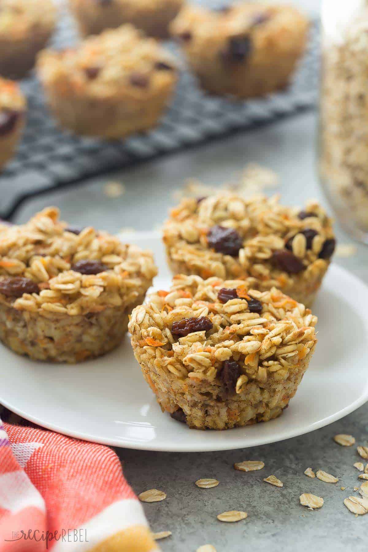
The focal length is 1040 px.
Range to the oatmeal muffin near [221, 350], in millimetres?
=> Around 353mm.
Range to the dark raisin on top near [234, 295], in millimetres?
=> Around 383mm.
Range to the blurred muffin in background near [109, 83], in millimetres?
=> Around 573mm.
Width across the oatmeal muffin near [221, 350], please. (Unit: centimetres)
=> Around 6.3cm.
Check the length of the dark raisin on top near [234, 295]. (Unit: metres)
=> Around 0.017m.
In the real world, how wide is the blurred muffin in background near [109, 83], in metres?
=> Around 0.074m.
